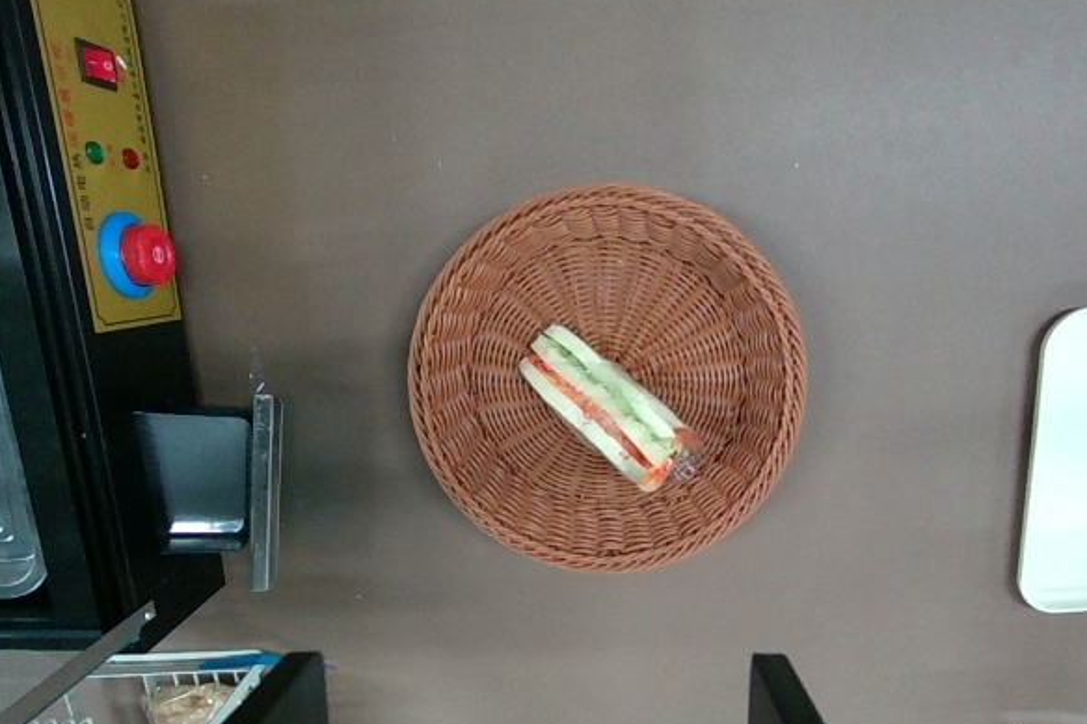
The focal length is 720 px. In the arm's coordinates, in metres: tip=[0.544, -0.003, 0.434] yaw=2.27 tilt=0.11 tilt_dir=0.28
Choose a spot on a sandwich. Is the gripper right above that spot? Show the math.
Sandwich: at (605, 406)
Where the gripper would land: (598, 376)
Offset right in the image ≈ 0.005 m
Offset up in the image ≈ -0.019 m
Image right, in the arm's axes = (cos(yaw), sin(yaw)) = (cos(2.27), sin(2.27)) = (-0.644, 0.765)
Image up, in the arm's axes = (-sin(yaw), cos(yaw)) = (-0.765, -0.644)
Move = offset right * image right + offset up * image up = 0.005 * (-0.644, 0.765) + (-0.019) * (-0.765, -0.644) = (0.011, 0.016) m
Target = tip + move = (0.544, -0.003) + (0.011, 0.016) = (0.555, 0.013) m
Length of the move = sqrt(0.011^2 + 0.016^2) = 0.019 m
Lined up (within 0.02 m)? 0.019 < 0.02, so yes
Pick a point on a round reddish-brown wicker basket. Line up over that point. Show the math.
Round reddish-brown wicker basket: at (631, 265)
Where the gripper would land: (598, 376)
Offset right in the image ≈ 0.023 m
Offset up in the image ≈ 0.074 m
Image right, in the arm's axes = (cos(yaw), sin(yaw)) = (cos(2.27), sin(2.27)) = (-0.644, 0.765)
Image up, in the arm's axes = (-sin(yaw), cos(yaw)) = (-0.765, -0.644)
Move = offset right * image right + offset up * image up = 0.023 * (-0.644, 0.765) + 0.074 * (-0.765, -0.644) = (-0.071, -0.030) m
Target = tip + move = (0.544, -0.003) + (-0.071, -0.030) = (0.473, -0.033) m
Length of the move = sqrt((-0.071)^2 + (-0.030)^2) = 0.077 m
Lined up before moving (within 0.02 m)? 0.077 >= 0.02, so no
